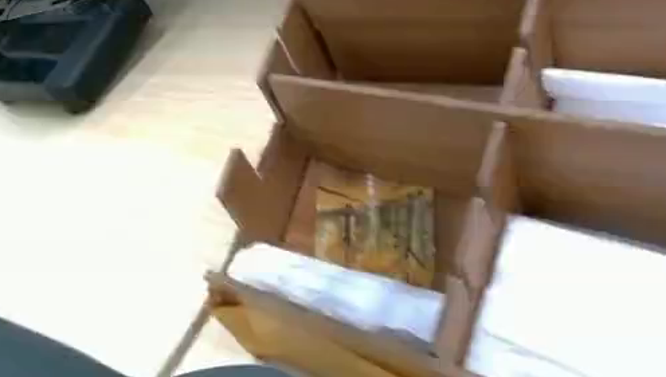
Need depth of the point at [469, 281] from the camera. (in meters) 0.188
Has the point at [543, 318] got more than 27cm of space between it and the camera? no
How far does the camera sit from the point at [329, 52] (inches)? 10.7
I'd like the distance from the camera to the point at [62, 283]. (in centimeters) 36.3
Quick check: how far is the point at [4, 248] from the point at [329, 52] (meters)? 0.300
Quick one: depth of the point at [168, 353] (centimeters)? 29.8
